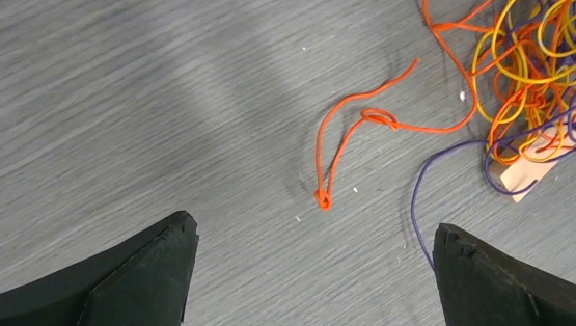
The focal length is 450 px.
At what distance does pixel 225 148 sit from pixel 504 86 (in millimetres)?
164

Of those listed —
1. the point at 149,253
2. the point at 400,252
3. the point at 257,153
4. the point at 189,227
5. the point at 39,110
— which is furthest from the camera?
the point at 400,252

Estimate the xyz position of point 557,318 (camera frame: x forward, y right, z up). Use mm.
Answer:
(68, 43, -25)

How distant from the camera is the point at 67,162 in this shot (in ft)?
0.66

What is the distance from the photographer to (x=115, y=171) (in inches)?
8.09

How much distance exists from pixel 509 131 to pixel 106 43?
8.61 inches

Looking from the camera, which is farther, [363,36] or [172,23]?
[363,36]

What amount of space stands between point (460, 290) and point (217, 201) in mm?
134

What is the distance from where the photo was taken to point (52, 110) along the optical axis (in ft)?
0.64

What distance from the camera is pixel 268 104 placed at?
0.713ft

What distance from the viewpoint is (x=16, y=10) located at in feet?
0.60

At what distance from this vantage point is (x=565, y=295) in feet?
0.26

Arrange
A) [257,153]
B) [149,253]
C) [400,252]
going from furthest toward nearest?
[400,252]
[257,153]
[149,253]

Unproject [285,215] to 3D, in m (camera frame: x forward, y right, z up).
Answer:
(0.233, -0.001, -0.027)

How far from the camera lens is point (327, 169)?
0.23 meters

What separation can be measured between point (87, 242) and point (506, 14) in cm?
24.2

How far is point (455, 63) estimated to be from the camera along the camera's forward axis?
9.47 inches

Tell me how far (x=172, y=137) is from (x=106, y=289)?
0.13 meters

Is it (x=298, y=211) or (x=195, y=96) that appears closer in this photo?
(x=195, y=96)

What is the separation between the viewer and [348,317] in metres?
0.26

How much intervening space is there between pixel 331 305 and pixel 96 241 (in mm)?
129

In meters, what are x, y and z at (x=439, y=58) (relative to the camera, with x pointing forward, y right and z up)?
(0.237, 0.082, 0.056)

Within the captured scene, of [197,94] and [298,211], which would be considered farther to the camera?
[298,211]
